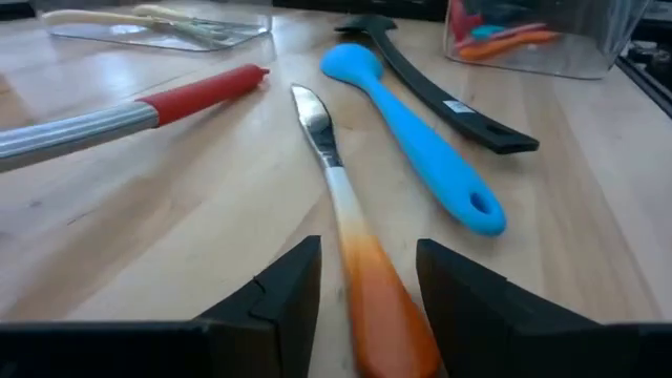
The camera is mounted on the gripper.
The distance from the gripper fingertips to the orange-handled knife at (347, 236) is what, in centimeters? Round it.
1 cm

